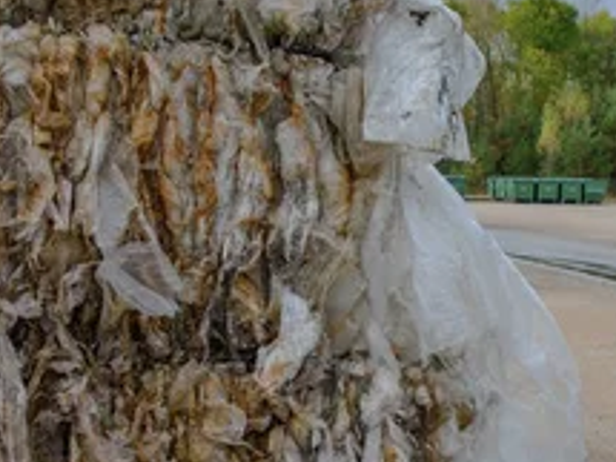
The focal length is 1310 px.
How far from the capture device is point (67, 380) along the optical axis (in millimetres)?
2996

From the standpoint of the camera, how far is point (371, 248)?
317 cm

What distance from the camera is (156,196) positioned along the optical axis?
120 inches

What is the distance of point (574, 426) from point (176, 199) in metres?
1.76

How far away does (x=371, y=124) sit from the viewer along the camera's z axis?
3.01 meters

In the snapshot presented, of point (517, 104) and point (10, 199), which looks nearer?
point (10, 199)

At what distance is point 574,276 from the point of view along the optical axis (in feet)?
47.4

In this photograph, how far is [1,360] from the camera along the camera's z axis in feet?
9.64

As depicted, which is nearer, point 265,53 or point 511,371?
point 265,53

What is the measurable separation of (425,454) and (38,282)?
0.99 metres

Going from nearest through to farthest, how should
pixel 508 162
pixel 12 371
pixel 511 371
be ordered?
1. pixel 12 371
2. pixel 511 371
3. pixel 508 162

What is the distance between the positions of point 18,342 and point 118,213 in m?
0.37

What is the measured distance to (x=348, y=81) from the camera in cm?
309

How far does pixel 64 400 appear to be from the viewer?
2976mm

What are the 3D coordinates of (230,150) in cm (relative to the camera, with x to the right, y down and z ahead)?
(-17, -18, 303)

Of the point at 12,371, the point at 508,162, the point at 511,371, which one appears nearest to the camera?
the point at 12,371

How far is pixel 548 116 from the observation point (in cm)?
4871

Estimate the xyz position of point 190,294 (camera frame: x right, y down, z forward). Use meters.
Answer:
(-0.27, 0.14, 3.04)

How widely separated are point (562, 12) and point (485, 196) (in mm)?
12691

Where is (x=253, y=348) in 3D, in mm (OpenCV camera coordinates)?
(-125, 275, 3085)

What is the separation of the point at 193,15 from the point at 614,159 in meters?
48.3

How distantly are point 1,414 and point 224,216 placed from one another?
0.65m

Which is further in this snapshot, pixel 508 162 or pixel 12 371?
pixel 508 162
